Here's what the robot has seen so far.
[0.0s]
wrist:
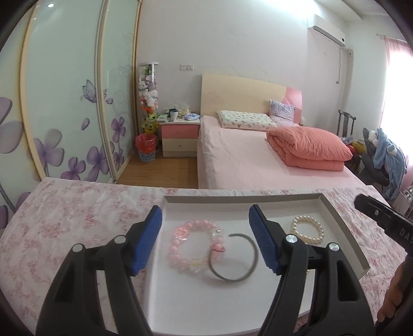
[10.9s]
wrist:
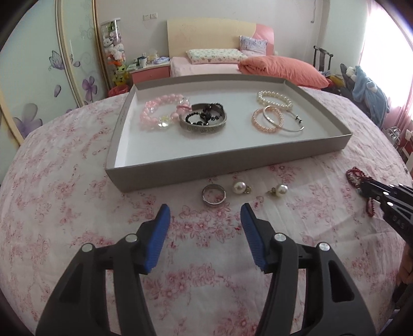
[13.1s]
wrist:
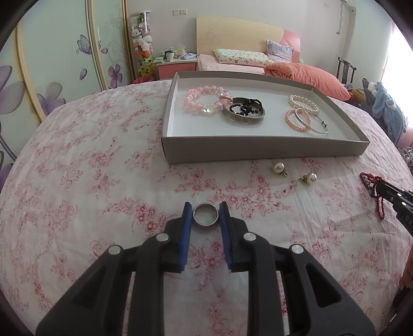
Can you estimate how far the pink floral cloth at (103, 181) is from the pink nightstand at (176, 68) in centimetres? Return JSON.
{"result_cm": 182.4}
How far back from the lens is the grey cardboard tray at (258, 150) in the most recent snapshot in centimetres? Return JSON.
{"result_cm": 15.2}
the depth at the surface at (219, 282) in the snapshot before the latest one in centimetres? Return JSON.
{"result_cm": 9.4}
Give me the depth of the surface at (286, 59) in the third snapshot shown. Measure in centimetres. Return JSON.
{"result_cm": 155.3}
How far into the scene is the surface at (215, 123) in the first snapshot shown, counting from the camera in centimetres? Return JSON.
{"result_cm": 174.2}
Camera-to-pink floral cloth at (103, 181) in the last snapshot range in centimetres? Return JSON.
{"result_cm": 14.4}
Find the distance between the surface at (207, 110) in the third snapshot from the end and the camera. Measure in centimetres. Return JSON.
{"result_cm": 194.6}
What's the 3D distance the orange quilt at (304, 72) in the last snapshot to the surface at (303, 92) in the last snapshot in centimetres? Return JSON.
{"result_cm": 94.8}
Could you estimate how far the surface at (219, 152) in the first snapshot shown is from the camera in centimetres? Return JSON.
{"result_cm": 116.3}
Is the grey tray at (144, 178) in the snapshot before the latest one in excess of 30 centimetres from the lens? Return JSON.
{"result": false}
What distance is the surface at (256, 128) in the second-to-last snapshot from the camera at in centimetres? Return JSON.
{"result_cm": 20.5}
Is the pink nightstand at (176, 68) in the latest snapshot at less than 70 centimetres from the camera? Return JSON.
{"result": false}
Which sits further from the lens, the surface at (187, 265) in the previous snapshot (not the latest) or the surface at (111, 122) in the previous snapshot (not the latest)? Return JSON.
{"result": "surface at (111, 122) in the previous snapshot (not the latest)"}
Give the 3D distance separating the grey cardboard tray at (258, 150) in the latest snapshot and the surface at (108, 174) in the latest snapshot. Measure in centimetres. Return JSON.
{"result_cm": 16.1}
